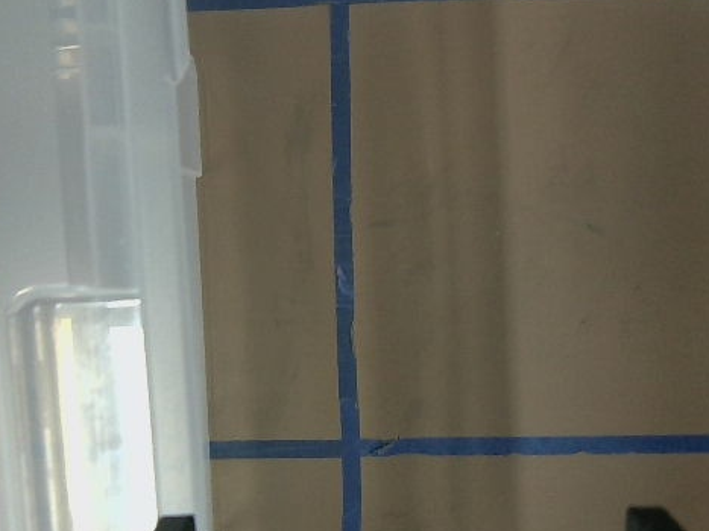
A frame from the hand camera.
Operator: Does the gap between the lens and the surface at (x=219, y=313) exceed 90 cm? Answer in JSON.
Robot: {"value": false}
